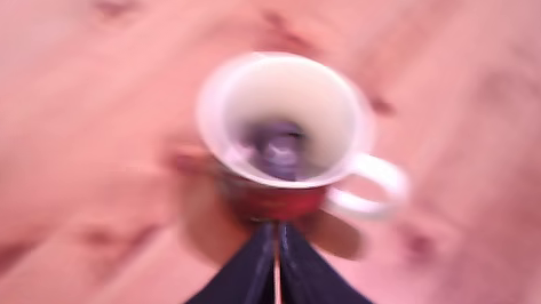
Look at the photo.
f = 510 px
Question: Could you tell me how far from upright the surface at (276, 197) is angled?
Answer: 6°

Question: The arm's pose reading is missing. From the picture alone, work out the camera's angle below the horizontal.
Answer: 58°

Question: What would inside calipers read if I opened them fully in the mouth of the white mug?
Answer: 8cm

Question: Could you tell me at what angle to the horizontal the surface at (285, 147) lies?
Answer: 6°

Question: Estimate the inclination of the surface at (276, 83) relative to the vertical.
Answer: 8°

